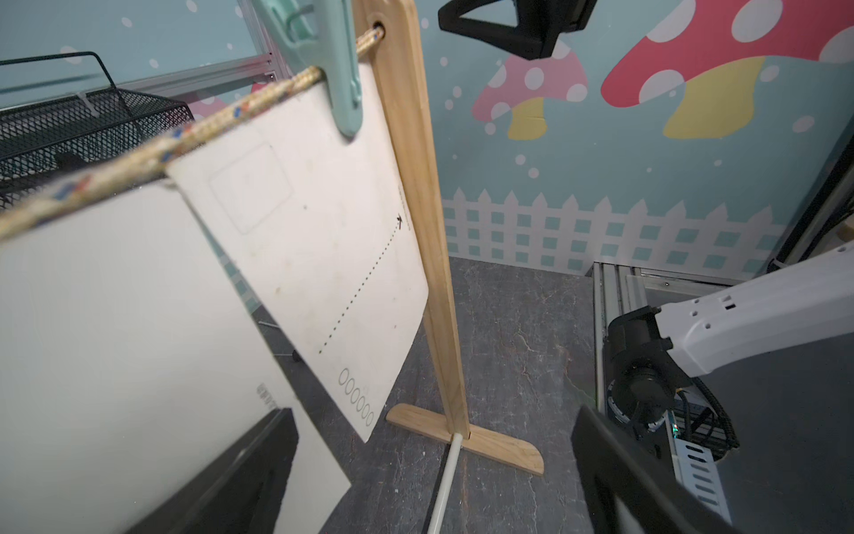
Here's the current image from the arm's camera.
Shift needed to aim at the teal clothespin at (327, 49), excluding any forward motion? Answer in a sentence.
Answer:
It needs 3.1 centimetres to the left and 10.0 centimetres up.
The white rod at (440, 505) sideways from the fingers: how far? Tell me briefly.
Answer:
Roughly 1.1 centimetres to the right.
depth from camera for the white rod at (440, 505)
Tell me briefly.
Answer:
Somewhere near 34.9 centimetres.
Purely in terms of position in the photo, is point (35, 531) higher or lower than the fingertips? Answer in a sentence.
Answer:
In the photo, point (35, 531) appears lower than the fingertips.
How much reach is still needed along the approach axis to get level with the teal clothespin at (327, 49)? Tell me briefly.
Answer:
Still 4.5 centimetres.
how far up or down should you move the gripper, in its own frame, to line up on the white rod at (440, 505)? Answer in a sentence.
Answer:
I'd say 31.0 centimetres down.
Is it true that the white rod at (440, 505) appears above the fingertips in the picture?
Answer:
No.
